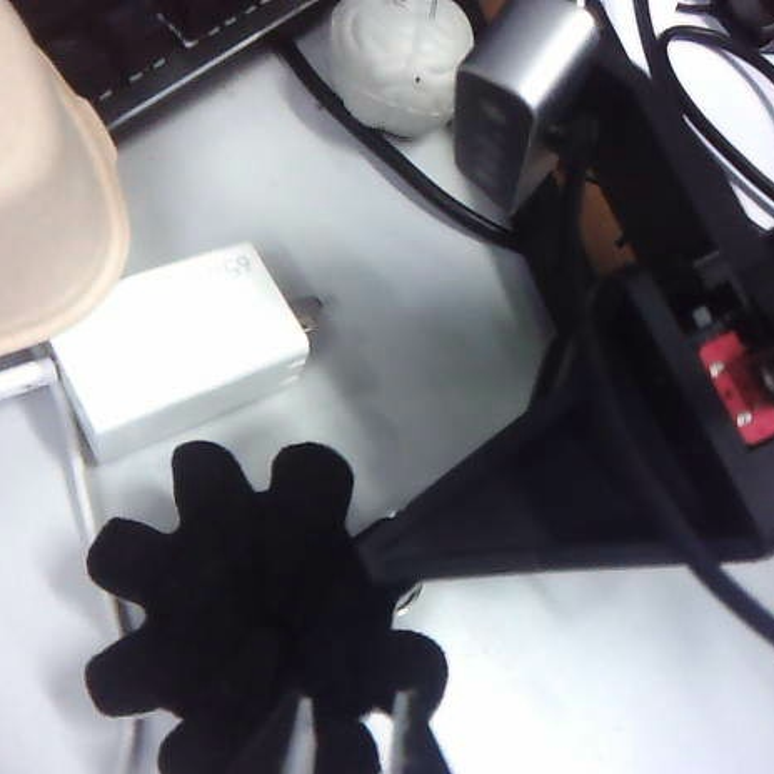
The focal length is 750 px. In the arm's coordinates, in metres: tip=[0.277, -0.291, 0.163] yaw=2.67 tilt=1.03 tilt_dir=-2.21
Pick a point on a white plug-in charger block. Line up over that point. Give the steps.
White plug-in charger block: pixel (199, 334)
Going straight down, the gripper lands at: (257, 765)
Offset right in the picture ≈ -0.034 m
Offset up in the picture ≈ 0.111 m
Picture right, in the arm's axes = (cos(yaw), sin(yaw)) = (cos(2.67), sin(2.67)) = (-0.891, 0.454)
Picture up, in the arm's axes = (-sin(yaw), cos(yaw)) = (-0.454, -0.891)
Move = offset right * picture right + offset up * picture up = -0.034 * (-0.891, 0.454) + 0.111 * (-0.454, -0.891) = (-0.020, -0.114) m
Goal = tip + move = (0.277, -0.291) + (-0.020, -0.114) = (0.257, -0.405) m
Distance to move = sqrt((-0.020)^2 + (-0.114)^2) = 0.116 m
Already lined up (within 0.02 m)? 0.116 >= 0.02, so no
